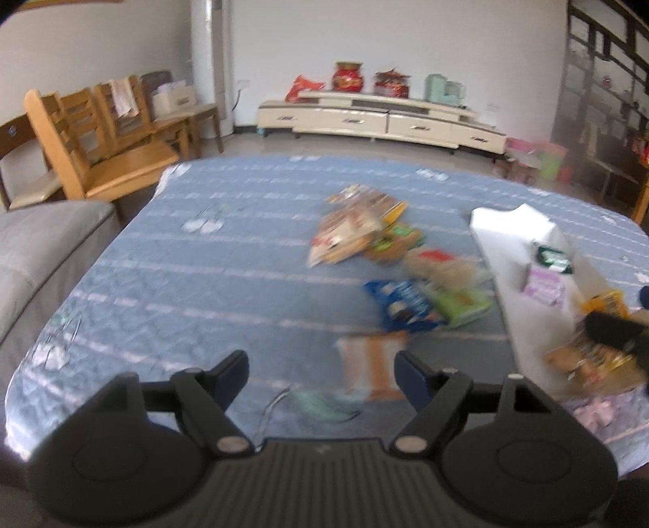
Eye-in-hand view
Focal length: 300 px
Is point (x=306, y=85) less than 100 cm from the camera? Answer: no
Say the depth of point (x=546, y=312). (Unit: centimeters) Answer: It's roughly 27.7 cm from the lens.
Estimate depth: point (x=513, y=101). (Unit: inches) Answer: Around 79.2 in.
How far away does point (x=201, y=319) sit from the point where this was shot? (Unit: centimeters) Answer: Its depth is about 27.0 cm.
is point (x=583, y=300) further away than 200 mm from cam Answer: yes
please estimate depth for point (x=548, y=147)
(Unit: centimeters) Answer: Looks like 202.5 cm.
